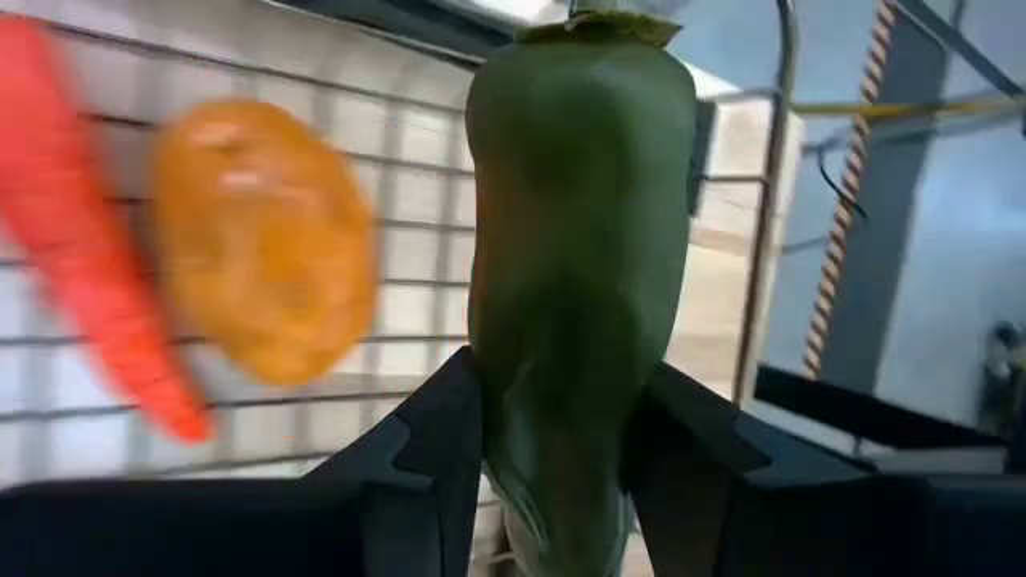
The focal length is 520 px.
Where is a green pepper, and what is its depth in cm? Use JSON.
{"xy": [582, 95], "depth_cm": 7.0}
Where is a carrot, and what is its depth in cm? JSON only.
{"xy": [58, 217], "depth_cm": 15.0}
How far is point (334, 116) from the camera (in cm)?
21.2
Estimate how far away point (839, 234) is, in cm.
184.4
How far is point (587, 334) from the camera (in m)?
0.080
